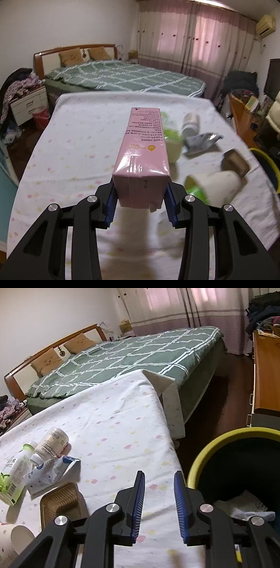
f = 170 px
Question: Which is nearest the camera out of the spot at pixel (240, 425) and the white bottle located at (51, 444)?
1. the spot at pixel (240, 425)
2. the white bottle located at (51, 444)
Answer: 2.

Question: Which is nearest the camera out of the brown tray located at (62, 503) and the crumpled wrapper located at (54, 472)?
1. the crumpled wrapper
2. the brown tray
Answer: 2.

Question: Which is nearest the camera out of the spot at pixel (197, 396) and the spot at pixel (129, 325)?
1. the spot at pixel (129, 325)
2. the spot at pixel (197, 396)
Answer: 2.

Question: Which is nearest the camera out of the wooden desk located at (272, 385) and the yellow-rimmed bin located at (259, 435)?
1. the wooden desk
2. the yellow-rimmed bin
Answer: 2.

